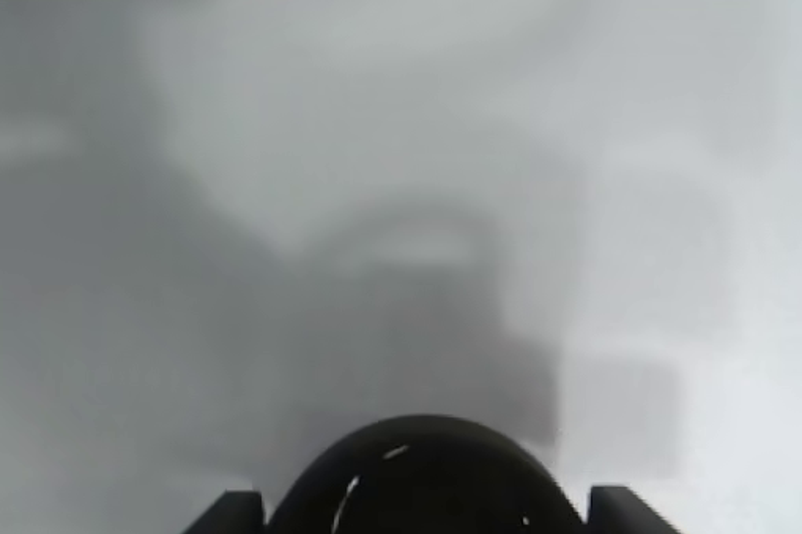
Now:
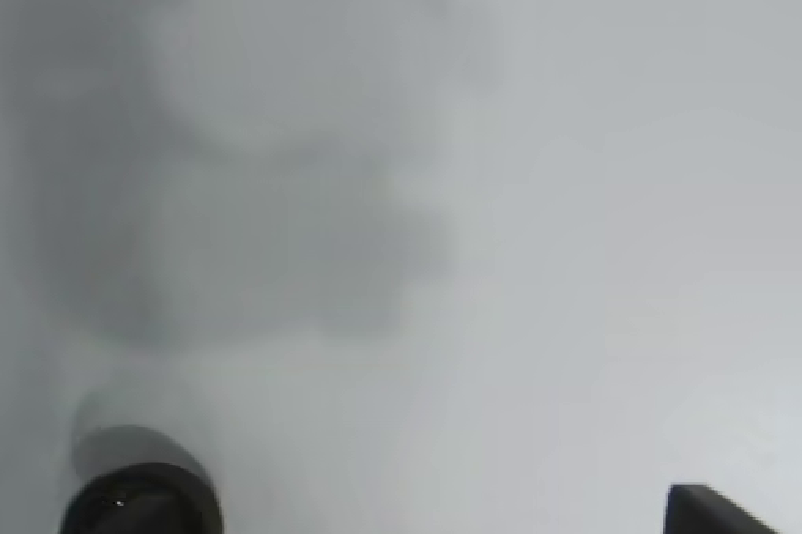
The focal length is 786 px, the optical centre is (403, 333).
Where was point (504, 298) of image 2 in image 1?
out of view
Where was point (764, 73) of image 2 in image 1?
out of view
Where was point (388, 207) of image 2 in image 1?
out of view
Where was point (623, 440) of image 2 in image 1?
out of view
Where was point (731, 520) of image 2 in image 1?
on the gripper
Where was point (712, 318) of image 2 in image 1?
out of view
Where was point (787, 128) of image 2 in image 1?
out of view
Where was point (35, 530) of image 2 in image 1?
out of view
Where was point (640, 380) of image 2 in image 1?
out of view
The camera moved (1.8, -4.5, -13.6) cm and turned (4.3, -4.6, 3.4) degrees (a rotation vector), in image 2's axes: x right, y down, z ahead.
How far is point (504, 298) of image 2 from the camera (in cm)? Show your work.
Same point in image 1: out of view, so can't triangulate
Depth by eye ≈ 25.3 cm
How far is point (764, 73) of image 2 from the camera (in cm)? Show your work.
Same point in image 1: out of view, so can't triangulate
Depth by eye ≈ 24.1 cm
